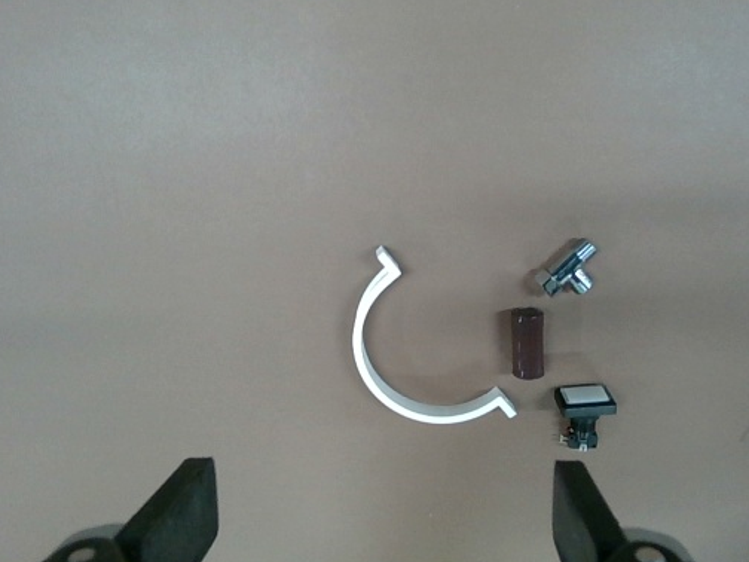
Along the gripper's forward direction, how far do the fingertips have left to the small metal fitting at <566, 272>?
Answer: 35.1 cm forward.
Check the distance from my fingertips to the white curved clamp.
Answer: Something like 38.3 cm.
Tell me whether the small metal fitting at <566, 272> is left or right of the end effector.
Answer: From what I can see, right.
